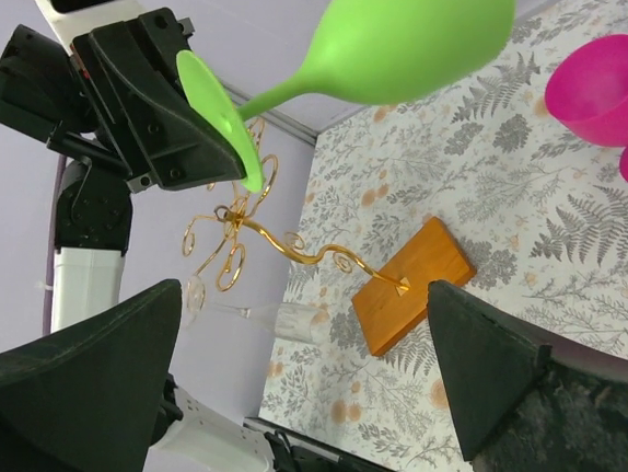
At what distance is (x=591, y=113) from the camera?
43.9 cm

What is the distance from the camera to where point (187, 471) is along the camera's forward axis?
34.25 inches

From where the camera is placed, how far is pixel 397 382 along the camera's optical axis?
2.134 ft

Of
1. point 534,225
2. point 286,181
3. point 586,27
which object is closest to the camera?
point 534,225

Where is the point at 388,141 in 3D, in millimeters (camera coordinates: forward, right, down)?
(876, 152, -192)

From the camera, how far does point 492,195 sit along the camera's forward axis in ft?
2.066

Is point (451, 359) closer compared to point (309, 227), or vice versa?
point (451, 359)

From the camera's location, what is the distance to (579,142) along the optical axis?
0.549 m

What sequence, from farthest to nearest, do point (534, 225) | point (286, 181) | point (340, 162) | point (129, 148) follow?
point (286, 181) > point (340, 162) > point (534, 225) > point (129, 148)

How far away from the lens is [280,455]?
0.641 m

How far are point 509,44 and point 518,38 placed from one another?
0.050 feet

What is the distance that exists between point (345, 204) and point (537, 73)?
1.411 feet

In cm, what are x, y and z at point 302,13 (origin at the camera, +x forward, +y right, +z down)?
(79.6, -2.2, -41.5)

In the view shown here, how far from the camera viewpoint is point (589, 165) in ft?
1.736

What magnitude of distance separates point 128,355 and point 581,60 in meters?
0.471

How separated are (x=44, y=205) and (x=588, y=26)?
937 mm

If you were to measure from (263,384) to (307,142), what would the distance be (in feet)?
2.091

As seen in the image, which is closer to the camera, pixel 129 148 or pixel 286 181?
pixel 129 148

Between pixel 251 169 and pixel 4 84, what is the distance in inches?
8.17

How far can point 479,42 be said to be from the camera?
0.752 feet

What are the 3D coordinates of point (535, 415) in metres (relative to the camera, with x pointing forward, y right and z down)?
(0.081, 0.042, 0.034)

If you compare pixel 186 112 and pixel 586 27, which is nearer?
pixel 186 112

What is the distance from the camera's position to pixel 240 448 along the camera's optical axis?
0.569m
